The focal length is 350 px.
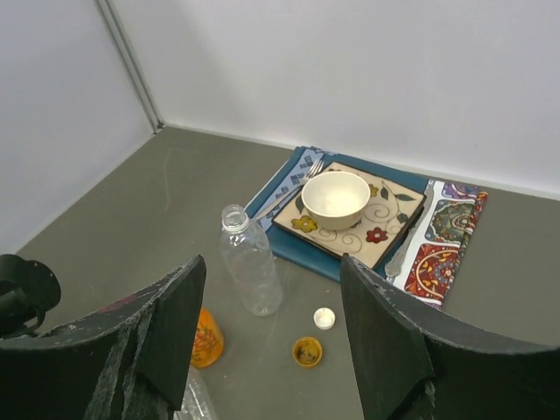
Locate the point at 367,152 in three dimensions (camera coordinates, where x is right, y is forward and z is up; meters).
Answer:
(0.197, 0.791, 0.130)

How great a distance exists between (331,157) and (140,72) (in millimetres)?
576

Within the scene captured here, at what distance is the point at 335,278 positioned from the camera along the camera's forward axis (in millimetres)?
564

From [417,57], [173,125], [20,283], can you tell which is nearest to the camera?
[20,283]

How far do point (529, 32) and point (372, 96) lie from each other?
261 millimetres

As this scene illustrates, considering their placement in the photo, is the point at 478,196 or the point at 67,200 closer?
the point at 478,196

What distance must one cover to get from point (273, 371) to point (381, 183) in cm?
40.6

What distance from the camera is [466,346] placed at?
0.060m

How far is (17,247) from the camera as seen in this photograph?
30.93 inches

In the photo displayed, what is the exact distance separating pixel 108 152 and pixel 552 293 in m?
1.006

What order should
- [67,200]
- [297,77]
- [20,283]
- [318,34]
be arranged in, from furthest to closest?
[67,200] → [297,77] → [318,34] → [20,283]

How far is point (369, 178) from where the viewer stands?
27.85 inches

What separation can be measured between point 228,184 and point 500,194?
544mm

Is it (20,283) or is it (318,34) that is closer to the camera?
(20,283)

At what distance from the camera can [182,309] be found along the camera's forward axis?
112 mm

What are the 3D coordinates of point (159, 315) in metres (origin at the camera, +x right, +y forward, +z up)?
(-0.031, 0.091, -0.027)

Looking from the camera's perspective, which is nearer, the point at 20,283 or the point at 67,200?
the point at 20,283

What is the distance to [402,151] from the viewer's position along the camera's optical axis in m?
0.749

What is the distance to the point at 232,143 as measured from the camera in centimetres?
89.9

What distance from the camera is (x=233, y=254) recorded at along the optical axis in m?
0.436

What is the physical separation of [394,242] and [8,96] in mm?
807

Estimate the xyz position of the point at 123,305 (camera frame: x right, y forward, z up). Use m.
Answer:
(-0.041, 0.091, -0.025)

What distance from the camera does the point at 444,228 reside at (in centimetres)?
60.3
